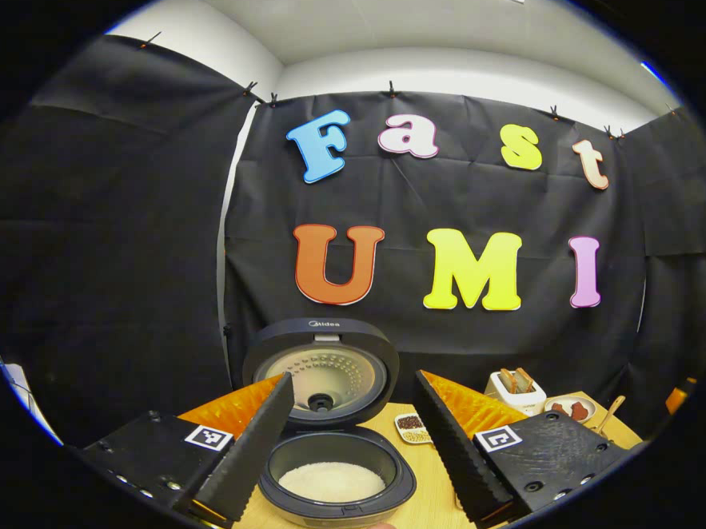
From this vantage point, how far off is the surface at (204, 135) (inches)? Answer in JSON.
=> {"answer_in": 27.8}
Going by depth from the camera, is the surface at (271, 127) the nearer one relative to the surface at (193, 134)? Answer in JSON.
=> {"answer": false}
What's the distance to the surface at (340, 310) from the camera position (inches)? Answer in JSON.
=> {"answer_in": 31.7}
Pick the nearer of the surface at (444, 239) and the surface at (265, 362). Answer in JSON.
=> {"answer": "surface at (265, 362)"}
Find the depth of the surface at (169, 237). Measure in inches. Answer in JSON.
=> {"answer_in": 26.5}
